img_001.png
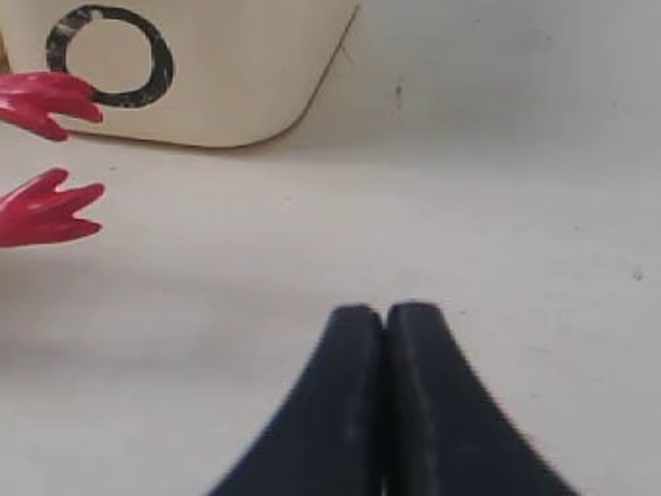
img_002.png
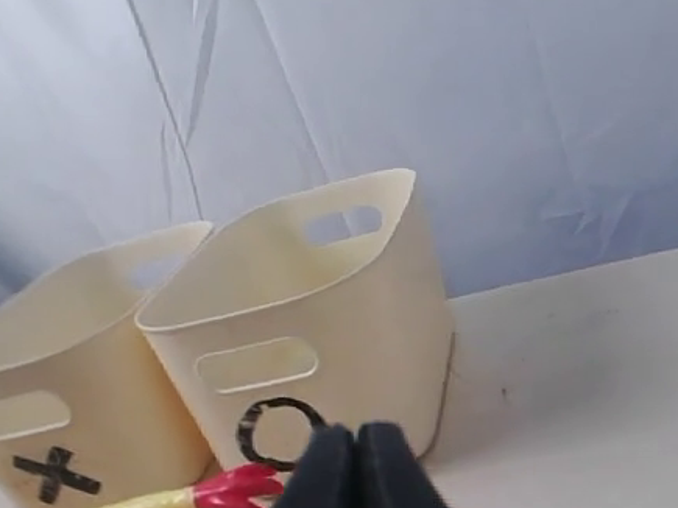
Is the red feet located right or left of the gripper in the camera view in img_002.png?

left

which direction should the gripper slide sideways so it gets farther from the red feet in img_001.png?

right

